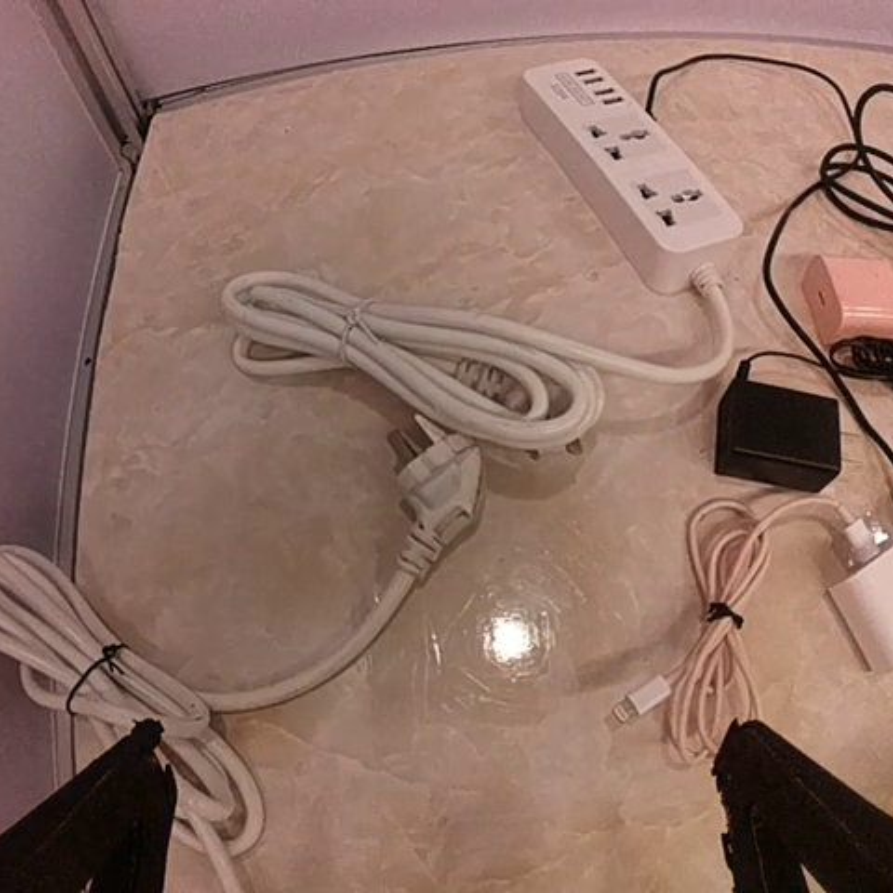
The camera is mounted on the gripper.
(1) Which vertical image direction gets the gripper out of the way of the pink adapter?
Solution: Down.
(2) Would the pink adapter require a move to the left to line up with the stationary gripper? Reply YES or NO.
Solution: YES.
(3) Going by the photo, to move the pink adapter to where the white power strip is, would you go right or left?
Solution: Left.
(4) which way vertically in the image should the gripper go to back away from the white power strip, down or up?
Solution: Down.
